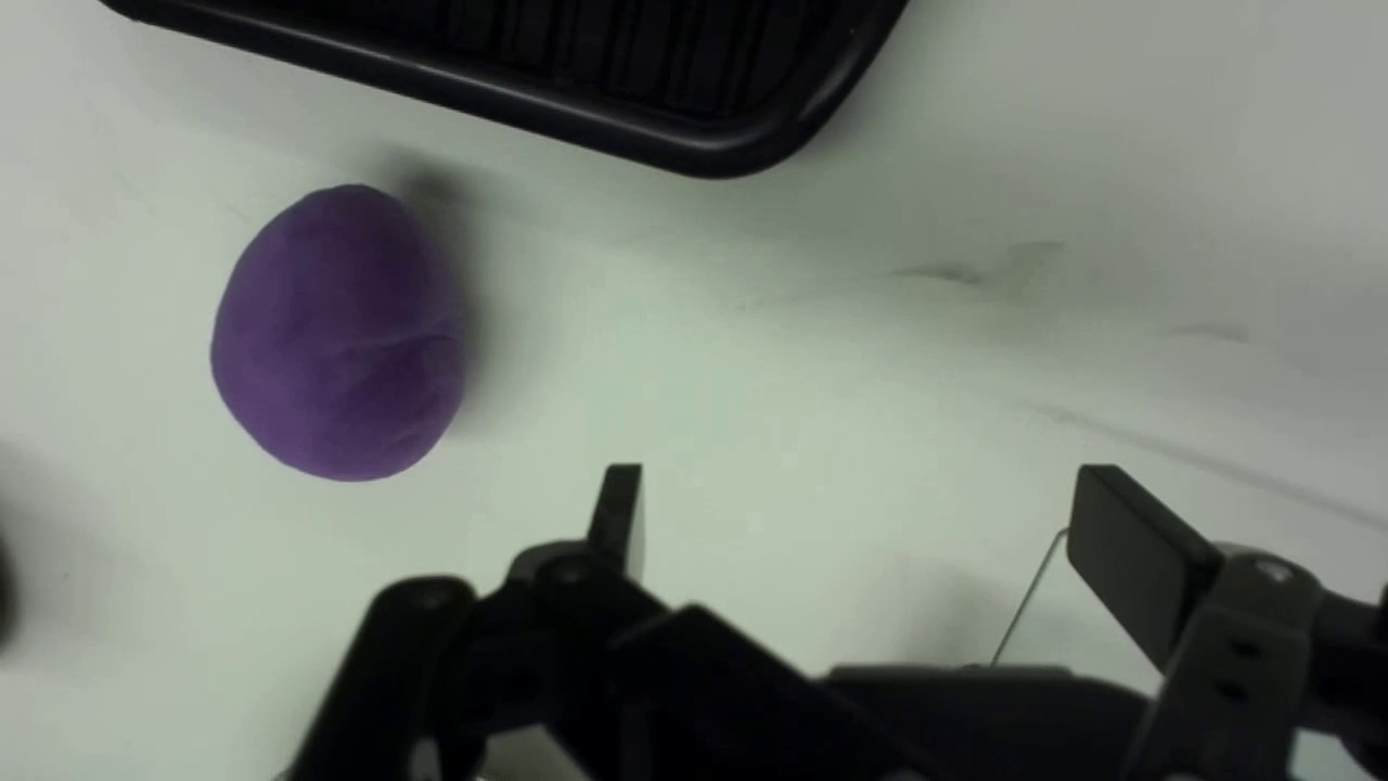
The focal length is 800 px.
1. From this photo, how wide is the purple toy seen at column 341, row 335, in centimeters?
7.0cm.
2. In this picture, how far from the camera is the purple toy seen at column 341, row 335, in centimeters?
20.7cm.
